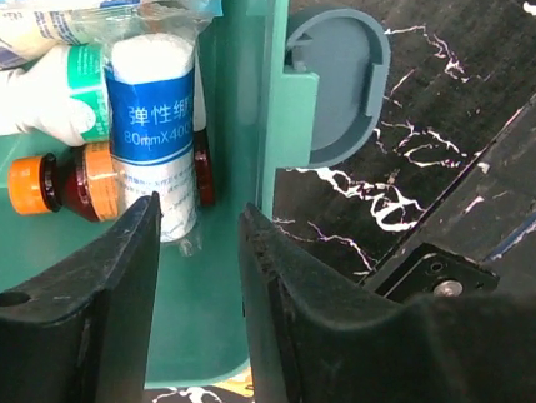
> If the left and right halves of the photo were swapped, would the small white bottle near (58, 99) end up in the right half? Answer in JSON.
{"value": "yes"}
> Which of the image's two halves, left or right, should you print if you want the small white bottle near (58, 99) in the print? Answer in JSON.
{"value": "left"}
